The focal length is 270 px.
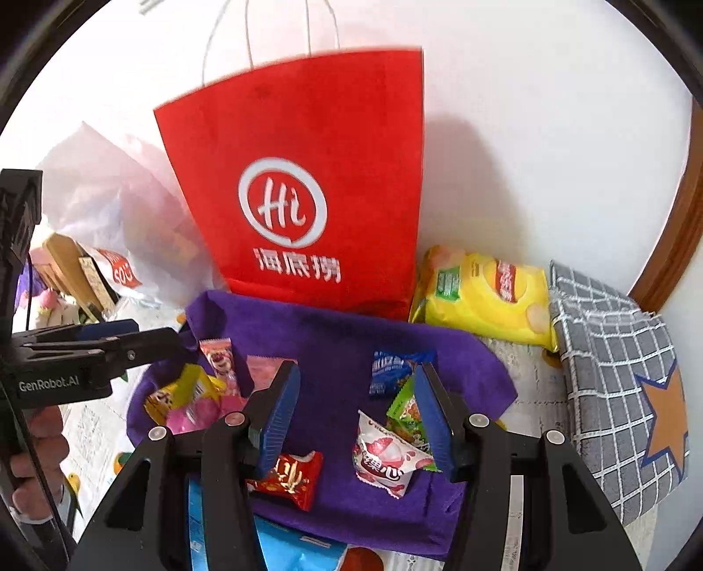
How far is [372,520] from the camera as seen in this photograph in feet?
0.548

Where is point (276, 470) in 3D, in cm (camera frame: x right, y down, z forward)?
(-6.6, 13.9, 18.1)

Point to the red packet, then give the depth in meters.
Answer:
(286, 479), 0.177 meters

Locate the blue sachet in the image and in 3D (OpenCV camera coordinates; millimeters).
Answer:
(396, 365), at (37, 63, 251)

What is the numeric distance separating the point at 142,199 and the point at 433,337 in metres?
0.363

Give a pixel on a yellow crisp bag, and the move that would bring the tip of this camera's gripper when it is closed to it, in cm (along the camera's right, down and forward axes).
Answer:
(488, 299), offset (14.0, -3.6, 13.8)

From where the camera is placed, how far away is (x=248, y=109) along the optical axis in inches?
5.63

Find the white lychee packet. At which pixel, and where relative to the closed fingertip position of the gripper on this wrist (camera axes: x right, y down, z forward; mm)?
(387,461), offset (20, 79, 37)

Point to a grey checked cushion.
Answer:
(615, 374)

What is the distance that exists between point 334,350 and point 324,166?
0.184 m

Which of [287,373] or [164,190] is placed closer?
[287,373]

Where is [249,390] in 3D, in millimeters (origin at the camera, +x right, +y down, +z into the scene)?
(-112, 96, 255)

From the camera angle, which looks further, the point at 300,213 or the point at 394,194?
the point at 300,213

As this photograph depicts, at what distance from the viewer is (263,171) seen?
0.183 metres

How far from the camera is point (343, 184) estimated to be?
0.583ft

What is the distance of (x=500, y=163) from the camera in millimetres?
251

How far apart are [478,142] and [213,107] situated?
26.2 cm

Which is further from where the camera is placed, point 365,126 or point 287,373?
point 365,126

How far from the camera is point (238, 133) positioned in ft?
0.523

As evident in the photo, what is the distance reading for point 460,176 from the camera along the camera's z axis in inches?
10.84

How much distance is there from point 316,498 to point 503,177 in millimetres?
383

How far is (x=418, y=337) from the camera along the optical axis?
0.260 meters
